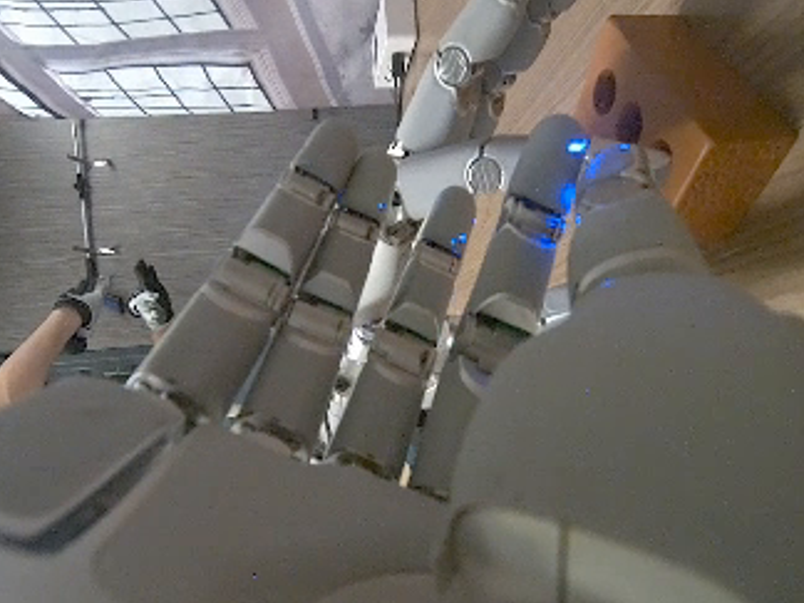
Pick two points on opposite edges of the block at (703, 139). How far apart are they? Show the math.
True span ~ 10.8 cm
Endpoints: (594, 43), (763, 192)
Apparent span = sqrt((763 - 594)**2 + (192 - 43)**2) = 225 px
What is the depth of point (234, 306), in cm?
11.0
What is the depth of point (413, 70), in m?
0.847
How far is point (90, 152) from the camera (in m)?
2.098
